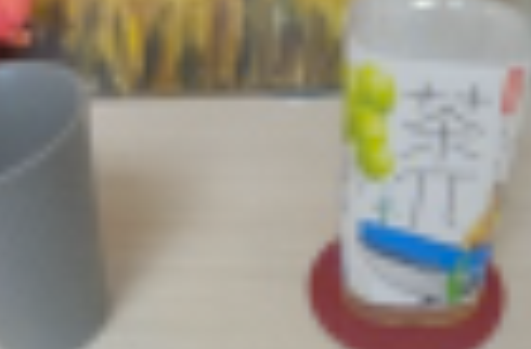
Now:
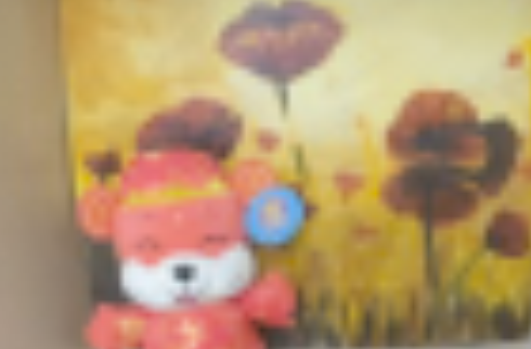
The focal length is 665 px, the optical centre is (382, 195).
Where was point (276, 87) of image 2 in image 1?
out of view
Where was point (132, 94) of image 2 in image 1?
out of view
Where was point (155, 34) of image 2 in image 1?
out of view
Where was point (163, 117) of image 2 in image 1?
out of view
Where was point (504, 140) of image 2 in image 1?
out of view
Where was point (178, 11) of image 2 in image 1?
out of view
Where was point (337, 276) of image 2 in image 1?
out of view
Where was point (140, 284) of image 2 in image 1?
out of view
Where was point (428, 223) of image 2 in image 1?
out of view
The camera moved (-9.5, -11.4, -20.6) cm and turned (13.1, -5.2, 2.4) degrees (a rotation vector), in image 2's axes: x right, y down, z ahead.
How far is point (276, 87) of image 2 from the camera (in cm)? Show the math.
Match in image 1: out of view, so can't triangulate
Depth by eye ≈ 56.9 cm
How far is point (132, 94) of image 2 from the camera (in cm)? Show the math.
Match in image 1: out of view, so can't triangulate
Depth by eye ≈ 56.7 cm
